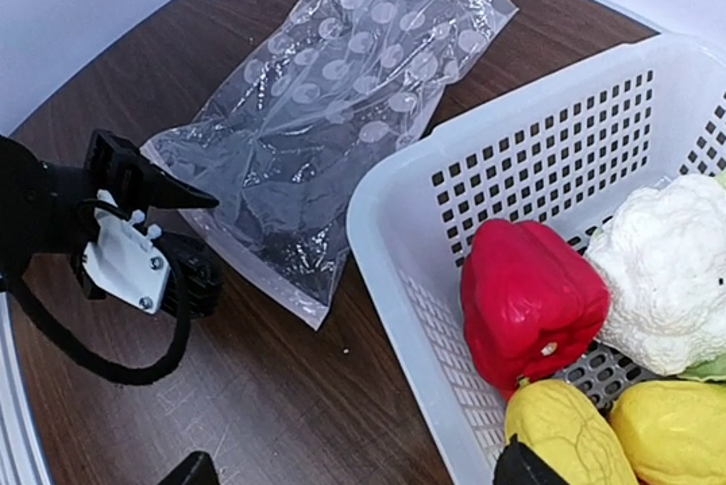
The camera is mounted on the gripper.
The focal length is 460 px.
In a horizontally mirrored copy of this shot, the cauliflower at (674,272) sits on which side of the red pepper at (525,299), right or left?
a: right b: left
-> b
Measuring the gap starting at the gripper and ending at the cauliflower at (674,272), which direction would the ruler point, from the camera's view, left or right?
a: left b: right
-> b
